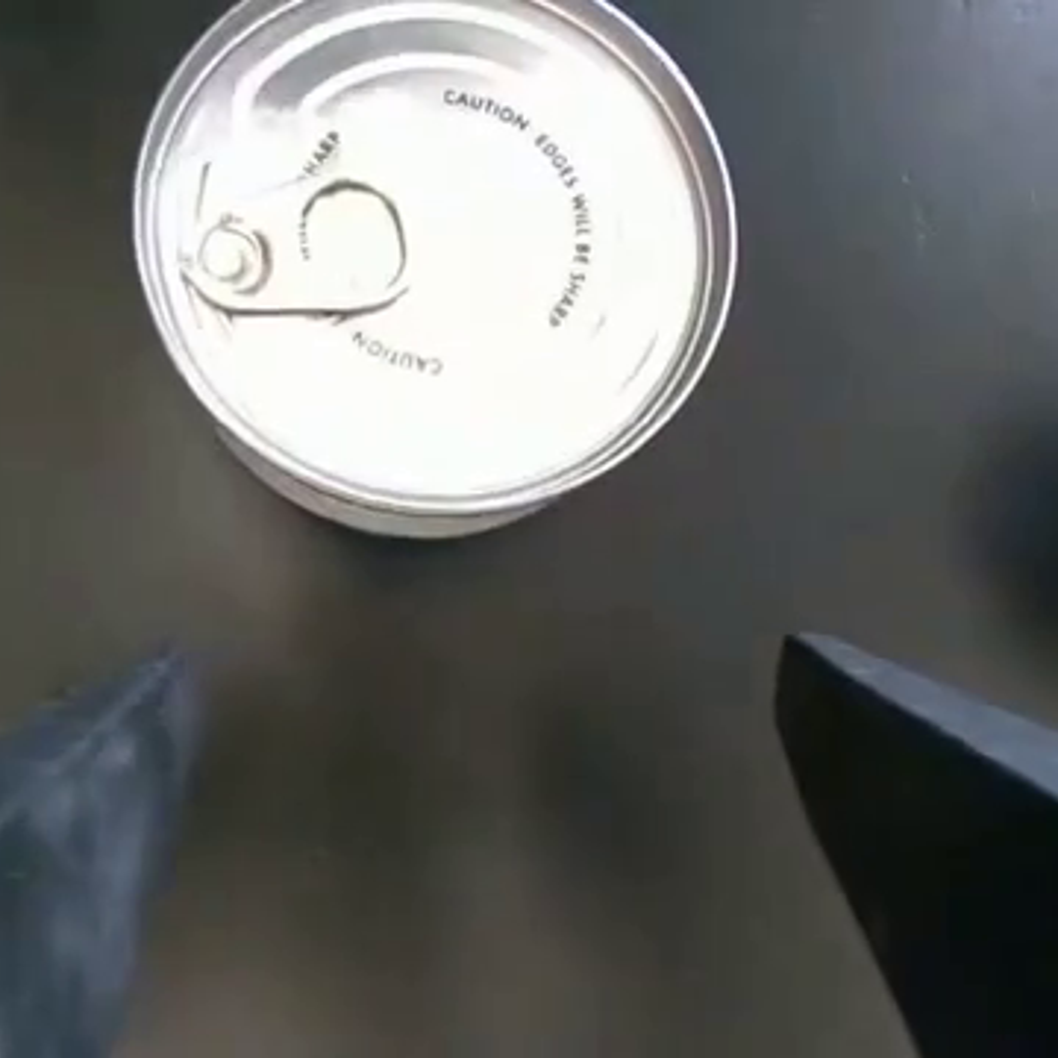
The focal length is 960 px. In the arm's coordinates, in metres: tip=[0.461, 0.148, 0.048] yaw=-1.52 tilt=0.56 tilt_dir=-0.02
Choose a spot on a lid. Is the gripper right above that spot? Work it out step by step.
Lid: pixel (436, 251)
Going straight down, the gripper lands at: (473, 701)
Offset right in the image ≈ -0.008 m
Offset up in the image ≈ 0.056 m
Image right, in the arm's axes = (cos(yaw), sin(yaw)) = (cos(-1.52), sin(-1.52)) = (0.051, -0.999)
Image up, in the arm's axes = (-sin(yaw), cos(yaw)) = (0.999, 0.051)
Move = offset right × image right + offset up × image up = -0.008 × (0.051, -0.999) + 0.056 × (0.999, 0.051) = (0.056, 0.011) m
New position = tip + move = (0.461, 0.148) + (0.056, 0.011) = (0.517, 0.159) m
Length of the move = √(0.056² + 0.011²) = 0.057 m
Lined up (within 0.02 m)? 0.057 ≥ 0.02, so no
